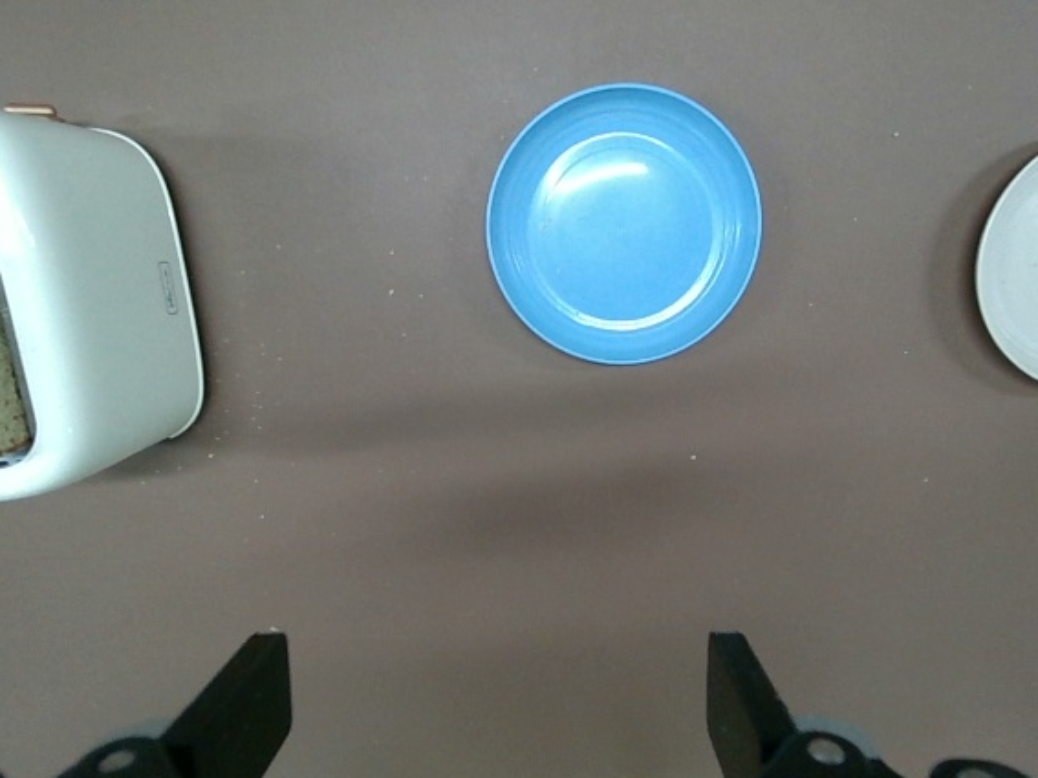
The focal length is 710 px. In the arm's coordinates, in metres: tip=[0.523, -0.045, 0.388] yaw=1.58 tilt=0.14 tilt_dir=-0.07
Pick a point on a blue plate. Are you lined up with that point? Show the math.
Blue plate: pixel (623, 207)
Where the gripper would land: (538, 344)
Gap right in the image ≈ 0.065 m
Gap up in the image ≈ 0.102 m
Image right, in the arm's axes = (cos(yaw), sin(yaw)) = (cos(1.58), sin(1.58)) = (-0.009, 1.000)
Image up, in the arm's axes = (-sin(yaw), cos(yaw)) = (-1.000, -0.009)
Move = gap right · image right + gap up · image up = 0.065 · (-0.009, 1.000) + 0.102 · (-1.000, -0.009) = (-0.103, 0.064) m
Goal = tip + move = (0.523, -0.045) + (-0.103, 0.064) = (0.420, 0.019) m
Distance to move = √((-0.103)² + 0.064²) = 0.121 m
Lined up (within 0.02 m)? 0.121 ≥ 0.02, so no
